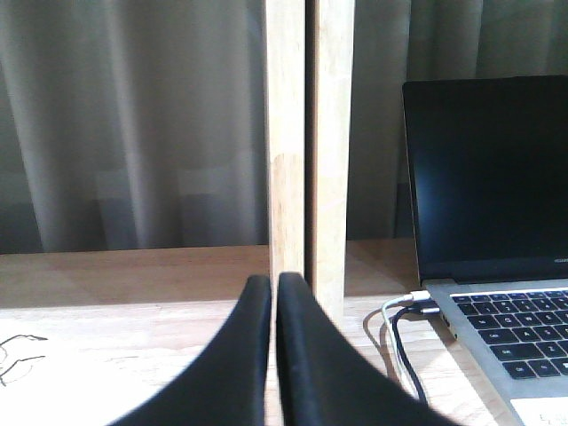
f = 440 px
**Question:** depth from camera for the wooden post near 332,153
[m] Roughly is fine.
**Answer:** roughly 0.23m

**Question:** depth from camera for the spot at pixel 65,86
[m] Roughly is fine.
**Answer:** roughly 0.58m

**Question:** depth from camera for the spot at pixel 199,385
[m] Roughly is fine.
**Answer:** roughly 0.07m

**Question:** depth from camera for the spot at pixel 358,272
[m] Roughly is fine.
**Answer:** roughly 0.50m

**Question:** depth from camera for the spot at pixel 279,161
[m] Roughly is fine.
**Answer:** roughly 0.23m

